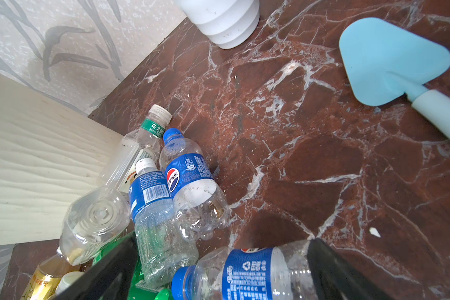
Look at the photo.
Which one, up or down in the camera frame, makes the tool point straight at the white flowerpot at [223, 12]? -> up
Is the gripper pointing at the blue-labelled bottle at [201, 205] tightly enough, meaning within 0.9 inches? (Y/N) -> N
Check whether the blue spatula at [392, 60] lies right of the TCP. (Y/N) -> Y
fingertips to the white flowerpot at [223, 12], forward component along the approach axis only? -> approximately 9.5 inches
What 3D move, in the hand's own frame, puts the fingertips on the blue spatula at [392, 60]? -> right: 6.9 inches; up: 3.2 inches; forward: 5.0 inches
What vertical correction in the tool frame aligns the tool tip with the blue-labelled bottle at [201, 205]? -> down: 1.8 inches
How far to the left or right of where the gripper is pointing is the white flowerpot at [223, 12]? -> right: 0.4 inches
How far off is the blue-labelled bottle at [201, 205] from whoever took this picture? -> approximately 7.1 inches
